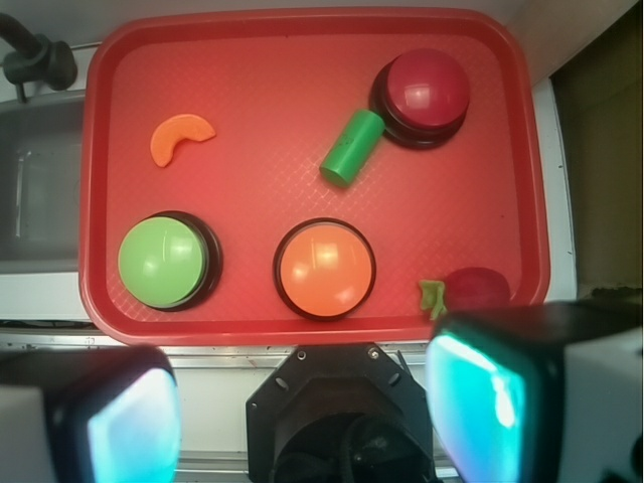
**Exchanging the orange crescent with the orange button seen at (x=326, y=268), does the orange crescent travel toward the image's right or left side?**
right

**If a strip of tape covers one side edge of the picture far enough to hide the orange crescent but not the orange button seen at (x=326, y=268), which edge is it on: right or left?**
left

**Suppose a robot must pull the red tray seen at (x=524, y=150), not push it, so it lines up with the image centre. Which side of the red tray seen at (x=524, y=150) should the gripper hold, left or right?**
left

